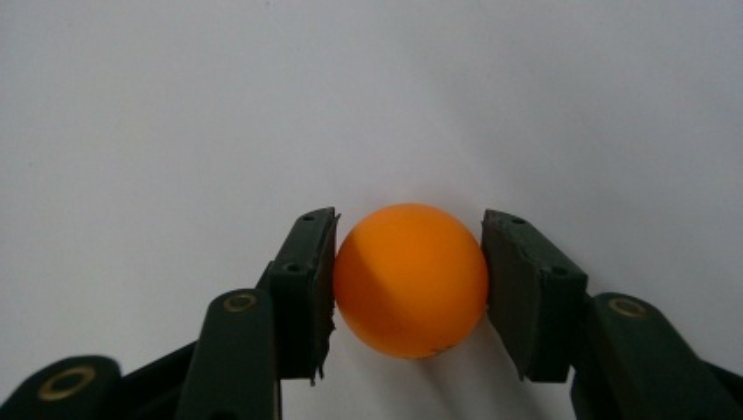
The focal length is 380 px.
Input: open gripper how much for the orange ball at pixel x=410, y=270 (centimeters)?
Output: 3.3 cm
